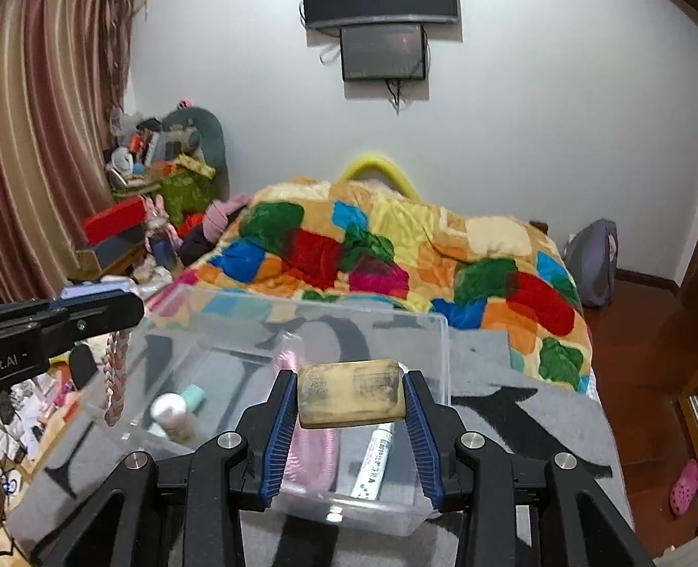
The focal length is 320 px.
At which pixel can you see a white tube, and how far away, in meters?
(375, 463), 0.201 meters

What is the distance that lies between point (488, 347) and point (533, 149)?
137.2 centimetres

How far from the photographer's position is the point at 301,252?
72.1cm

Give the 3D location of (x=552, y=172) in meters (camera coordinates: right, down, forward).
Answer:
(1.063, -0.595, 1.349)

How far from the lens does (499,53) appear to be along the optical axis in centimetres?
110.0

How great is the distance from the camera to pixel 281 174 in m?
1.736

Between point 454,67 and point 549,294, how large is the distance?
1.247 metres

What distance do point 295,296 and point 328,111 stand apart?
123.2 centimetres

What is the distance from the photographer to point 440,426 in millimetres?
82

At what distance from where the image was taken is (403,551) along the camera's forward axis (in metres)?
0.150

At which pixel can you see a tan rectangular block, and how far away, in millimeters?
(349, 396), 110 millimeters

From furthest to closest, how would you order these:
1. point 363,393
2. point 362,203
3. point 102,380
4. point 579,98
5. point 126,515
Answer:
point 579,98
point 362,203
point 102,380
point 363,393
point 126,515

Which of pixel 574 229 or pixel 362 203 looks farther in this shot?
pixel 574 229

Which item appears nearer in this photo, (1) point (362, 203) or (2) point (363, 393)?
(2) point (363, 393)

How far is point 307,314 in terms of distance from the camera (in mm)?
269

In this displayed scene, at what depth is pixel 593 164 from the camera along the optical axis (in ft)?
4.053

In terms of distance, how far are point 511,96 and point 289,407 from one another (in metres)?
1.674

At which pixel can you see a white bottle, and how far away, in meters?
(171, 414), 0.189 meters

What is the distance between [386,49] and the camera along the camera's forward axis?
117.7cm

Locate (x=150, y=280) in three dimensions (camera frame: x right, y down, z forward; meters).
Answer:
(-0.674, -0.019, 0.935)
